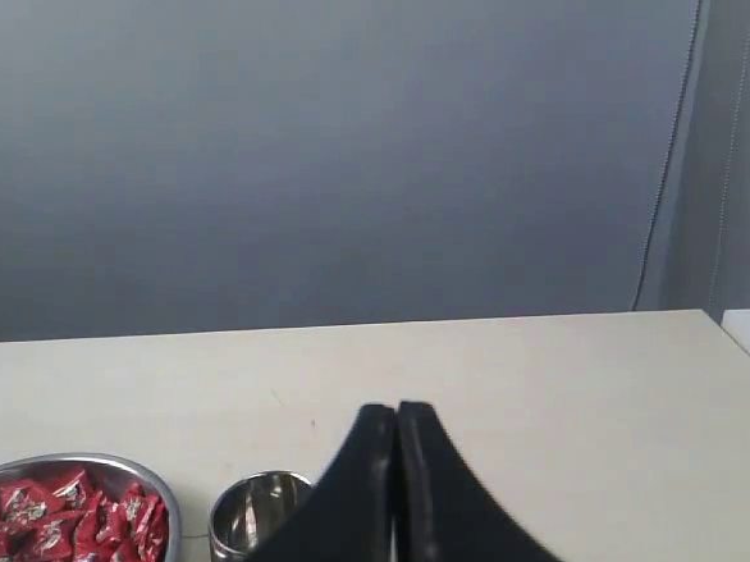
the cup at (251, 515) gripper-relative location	Left by 93 mm, down by 216 mm and forward by 232 mm.
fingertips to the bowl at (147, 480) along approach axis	287 mm.
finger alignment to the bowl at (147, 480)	Left by 182 mm and down by 231 mm.
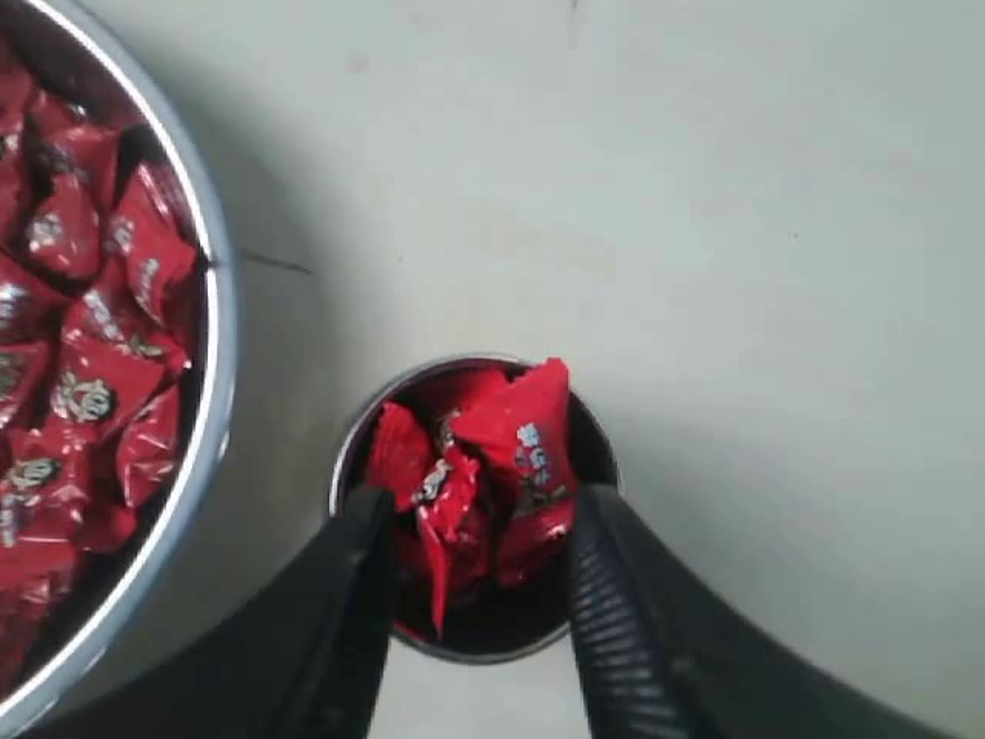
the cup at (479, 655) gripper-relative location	Left by 2 mm, down by 50 mm and forward by 29 mm.
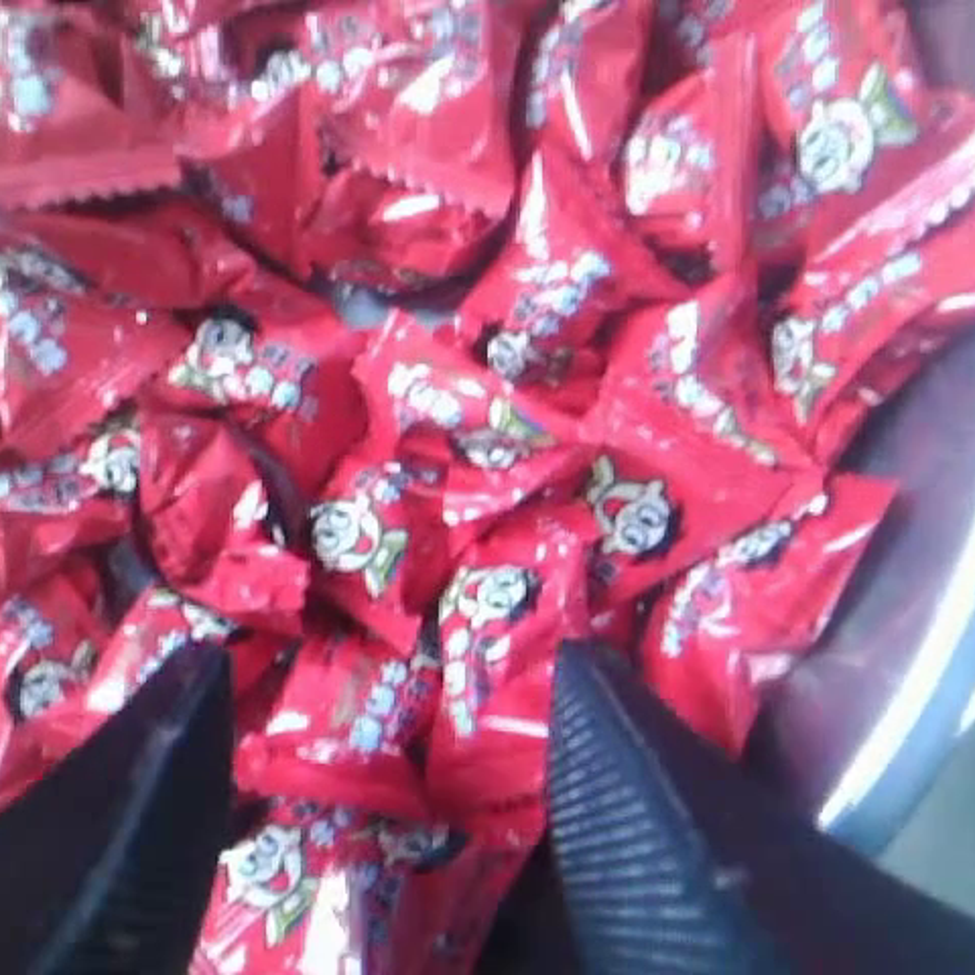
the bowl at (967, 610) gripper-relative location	Right by 69 mm, up by 10 mm and forward by 5 mm.
